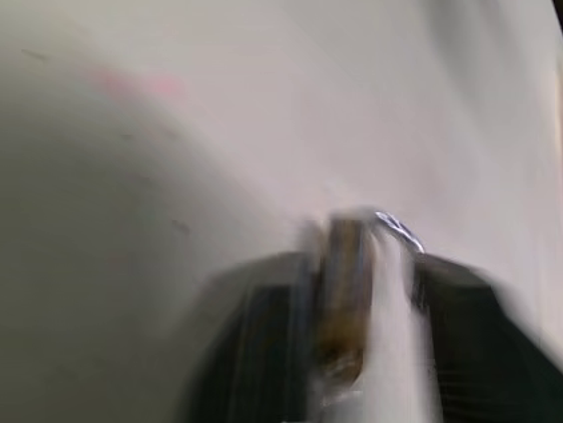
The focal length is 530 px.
Operator: Find the real distance, not the image one, between the brass padlock near column 343, row 302 and the point at column 523, row 336. [cm]
Robot: approx 3.2 centimetres
Operator: Find the real distance, not the image one, between the point at column 275, row 276 and the point at column 252, row 328. [cm]
Robot: approx 1.3 centimetres
Operator: Find the real distance, not the image one, between the point at column 351, row 287 and the point at column 43, row 174. [cm]
Robot: approx 5.7 centimetres
Operator: Find the real distance, not the image one, between the point at column 122, row 135 and the point at column 175, row 218. [cm]
Robot: approx 1.6 centimetres
Operator: Give me the depth of the brass padlock near column 343, row 302. [cm]
Robot: 9.7 centimetres from the camera.
Operator: I'd like the distance from the camera to the point at column 275, row 276. [cm]
Robot: That's 8.1 centimetres.
Operator: Of the two, the point at column 351, row 287 and the point at column 252, row 328, which one is farther back?
Robot: The point at column 351, row 287 sits farther back.
Operator: Please verify whether the lens is less than 6 centimetres from the point at column 523, row 336. Reply YES or NO.
Robot: NO
